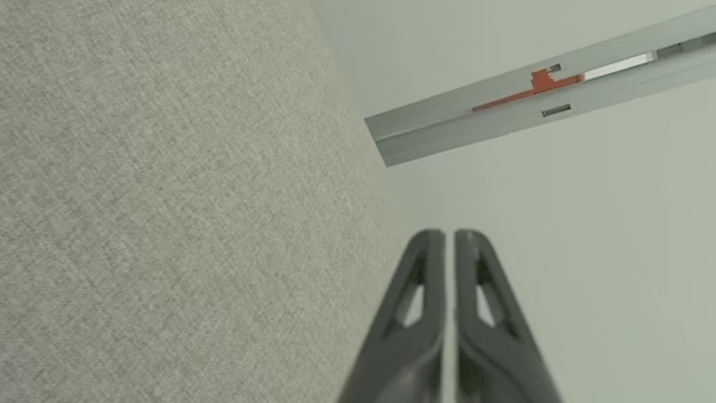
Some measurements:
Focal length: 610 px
The distance from the camera to the spot at pixel [199, 386] is 21.6 cm.
Of the pair the spot at pixel [702, 290] and the spot at pixel [307, 103], the one farther out is the spot at pixel [702, 290].
The distance between the lens and the spot at pixel [227, 267] is 24.4 cm.
Comparing the spot at pixel [570, 67] with the spot at pixel [593, 377], the object at greater depth is the spot at pixel [593, 377].
Looking through the camera, the spot at pixel [421, 109] is about 76.6 cm away.
